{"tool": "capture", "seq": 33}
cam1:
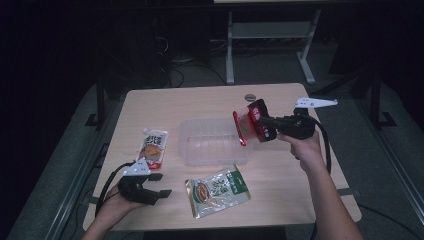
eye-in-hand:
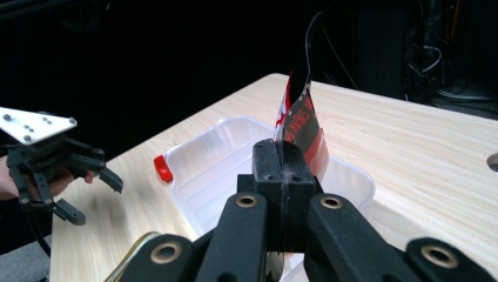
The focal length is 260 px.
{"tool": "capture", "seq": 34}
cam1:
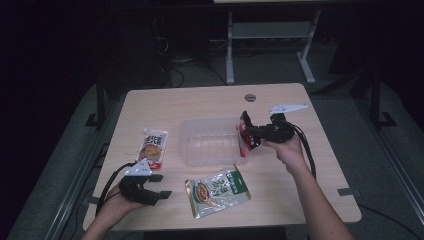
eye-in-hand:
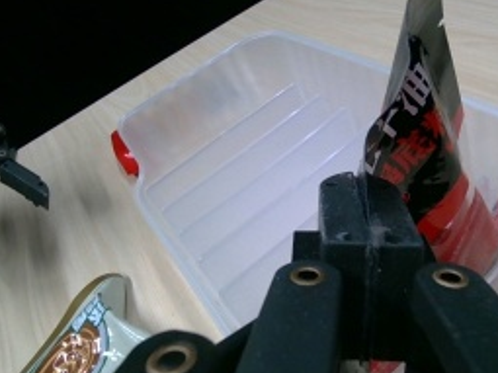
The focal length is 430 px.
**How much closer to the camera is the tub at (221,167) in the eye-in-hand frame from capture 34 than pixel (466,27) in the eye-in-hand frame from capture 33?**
866 mm

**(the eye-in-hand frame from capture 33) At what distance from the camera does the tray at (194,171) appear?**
367 mm

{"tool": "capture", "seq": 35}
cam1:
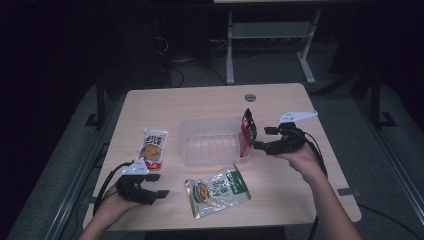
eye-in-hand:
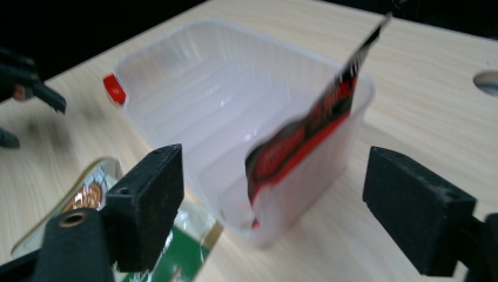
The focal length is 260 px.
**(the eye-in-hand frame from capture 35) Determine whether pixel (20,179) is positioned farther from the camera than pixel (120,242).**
yes

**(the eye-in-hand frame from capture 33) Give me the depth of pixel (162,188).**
437 mm

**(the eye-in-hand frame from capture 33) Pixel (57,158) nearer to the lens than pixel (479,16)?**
yes

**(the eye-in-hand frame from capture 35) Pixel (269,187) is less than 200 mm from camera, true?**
yes

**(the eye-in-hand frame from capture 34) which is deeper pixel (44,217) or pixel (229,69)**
pixel (44,217)

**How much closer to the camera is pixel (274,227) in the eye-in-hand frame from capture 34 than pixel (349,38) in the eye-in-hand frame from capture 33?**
1028 mm

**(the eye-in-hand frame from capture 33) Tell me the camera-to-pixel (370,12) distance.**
1190 mm

